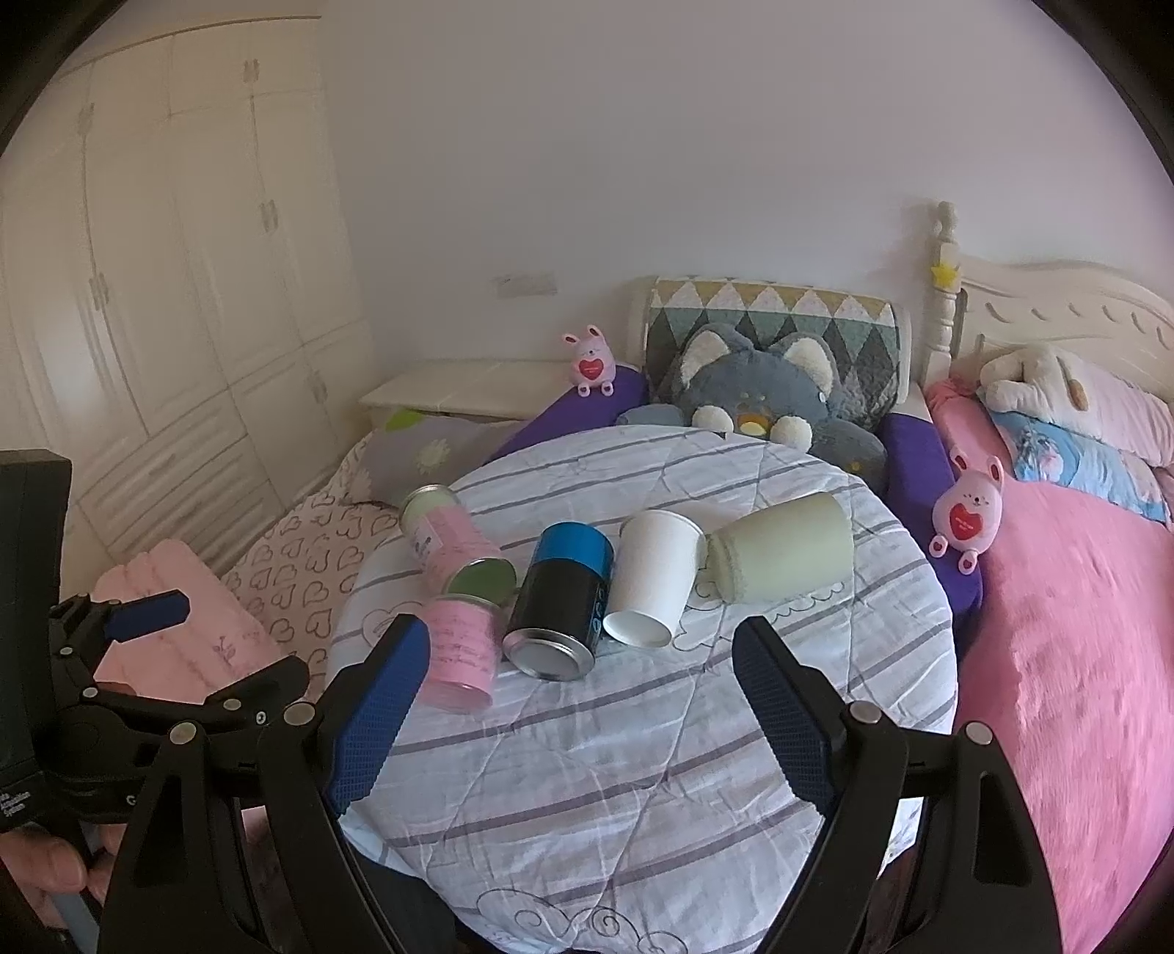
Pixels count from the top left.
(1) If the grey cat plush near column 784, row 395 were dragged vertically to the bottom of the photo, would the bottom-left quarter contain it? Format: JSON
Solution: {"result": "no"}
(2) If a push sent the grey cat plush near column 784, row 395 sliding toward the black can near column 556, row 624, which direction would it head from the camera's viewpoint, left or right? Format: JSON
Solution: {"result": "left"}
